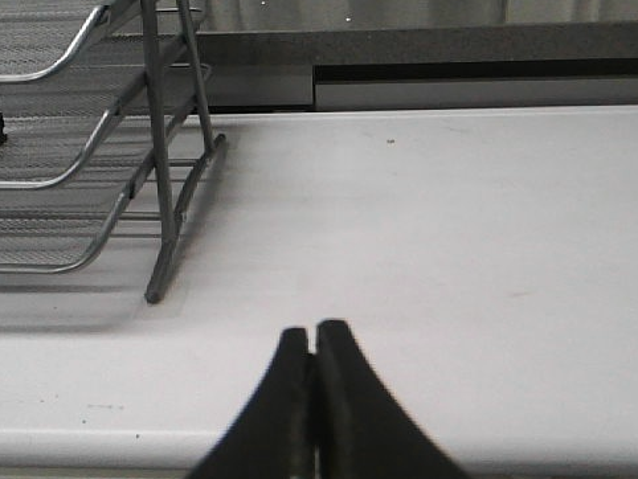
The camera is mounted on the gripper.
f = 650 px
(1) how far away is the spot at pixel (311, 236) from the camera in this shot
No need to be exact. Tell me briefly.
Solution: Looking through the camera, the spot at pixel (311, 236) is about 51 cm away.
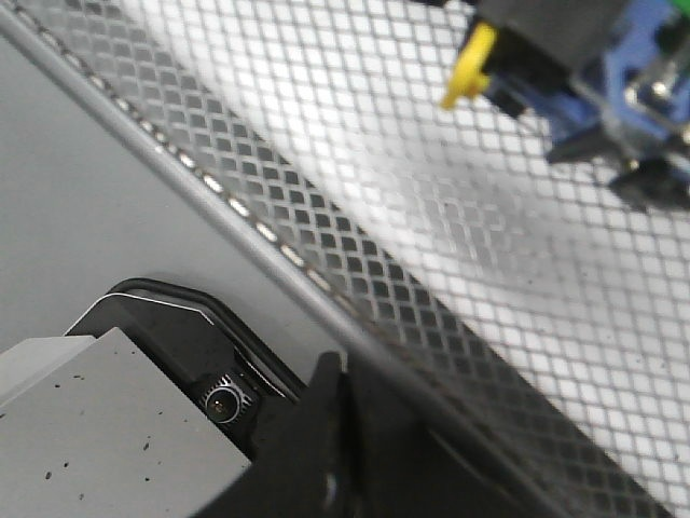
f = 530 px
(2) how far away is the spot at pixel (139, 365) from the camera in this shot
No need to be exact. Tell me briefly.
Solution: Looking through the camera, the spot at pixel (139, 365) is about 72 cm away.
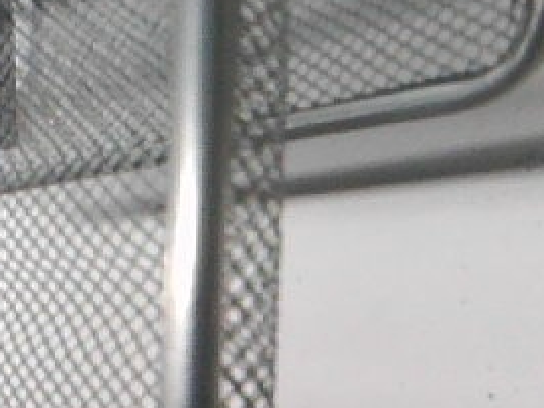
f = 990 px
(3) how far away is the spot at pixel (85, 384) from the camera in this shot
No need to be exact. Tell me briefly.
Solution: Looking through the camera, the spot at pixel (85, 384) is about 27 cm away.
